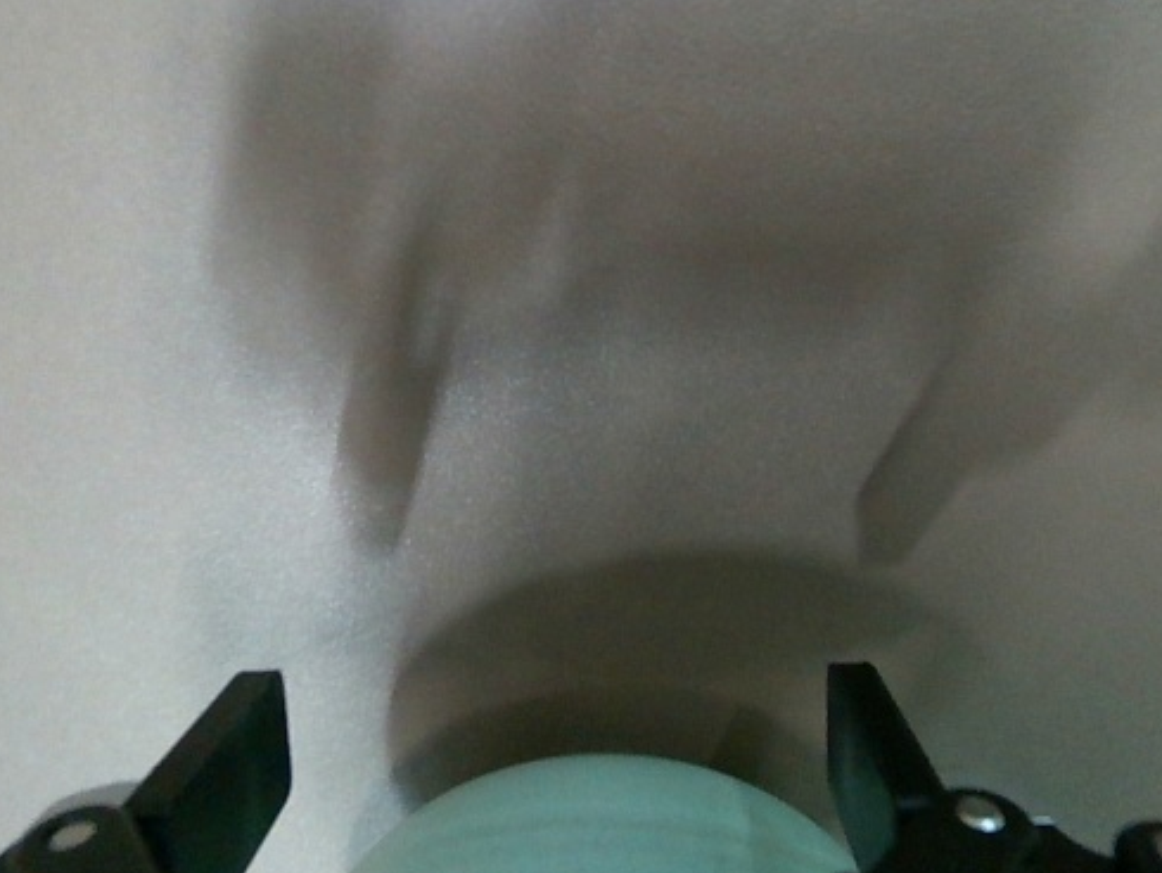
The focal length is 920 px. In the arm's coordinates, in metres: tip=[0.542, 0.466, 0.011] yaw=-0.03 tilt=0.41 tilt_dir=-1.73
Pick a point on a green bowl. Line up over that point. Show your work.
Green bowl: pixel (594, 838)
Spot straight below the gripper: (568, 621)
Error right in the picture ≈ 0.007 m
Error up in the picture ≈ -0.011 m
Picture right, in the arm's axes = (cos(yaw), sin(yaw)) = (cos(-0.03), sin(-0.03)) = (1.000, -0.030)
Picture up, in the arm's axes = (-sin(yaw), cos(yaw)) = (0.030, 1.000)
Move = error right · picture right + error up · picture up = 0.007 · (1.000, -0.030) + (-0.011) · (0.030, 1.000) = (0.007, -0.011) m
Goal = tip + move = (0.542, 0.466) + (0.007, -0.011) = (0.549, 0.455) m
Length of the move = √(0.007² + (-0.011)²) = 0.013 m
Already lined up (within 0.02 m)? 0.013 < 0.02, so yes
